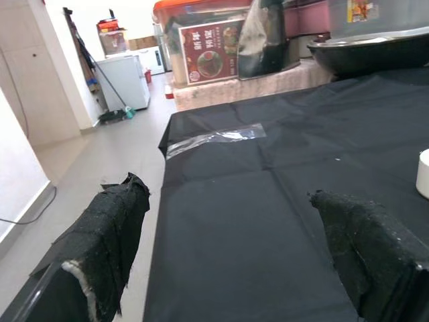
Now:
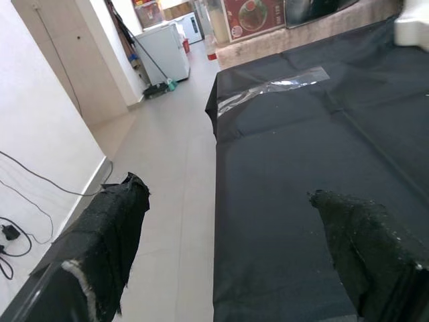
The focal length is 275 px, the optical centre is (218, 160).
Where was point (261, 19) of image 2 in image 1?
[217, 68]
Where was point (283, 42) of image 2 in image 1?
[235, 91]
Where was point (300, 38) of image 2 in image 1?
[250, 89]
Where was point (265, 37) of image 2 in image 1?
[219, 85]
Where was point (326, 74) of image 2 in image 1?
[263, 131]
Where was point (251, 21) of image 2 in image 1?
[208, 69]
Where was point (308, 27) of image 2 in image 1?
[257, 81]
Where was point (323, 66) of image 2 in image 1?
[262, 124]
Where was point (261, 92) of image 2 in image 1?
[207, 141]
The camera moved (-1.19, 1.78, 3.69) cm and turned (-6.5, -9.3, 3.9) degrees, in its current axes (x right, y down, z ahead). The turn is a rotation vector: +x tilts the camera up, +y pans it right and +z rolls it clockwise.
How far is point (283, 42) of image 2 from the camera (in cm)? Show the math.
Match in image 1: (235, 91)
Lens distortion: small
Corrected for the turn = (235, 91) rotated by (6.5, 9.3, -3.9) degrees = (276, 52)
Disparity in y = 52 − 42 = 10 px
Pixels from centre = 52 − 160 = -108 px
Depth = (focal length × move down − pixels from centre × move ahead) / disparity = (275 × 1.78 − (-108) × 3.69) / 10 = (489.5 − (-398.52)) / 10 = 888.02 / 10 = 88.8 cm
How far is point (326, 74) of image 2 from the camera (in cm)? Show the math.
Match in image 1: (263, 131)
Lens distortion: small
Corrected for the turn = (263, 131) rotated by (6.5, 9.3, -3.9) degrees = (309, 92)
Disparity in y = 92 − 74 = 18 px
Pixels from centre = 92 − 160 = -68 px
Depth = (focal length × move down − pixels from centre × move ahead) / disparity = (275 × 1.78 − (-68) × 3.69) / 18 = (489.5 − (-250.92)) / 18 = 740.42 / 18 = 41.1 cm
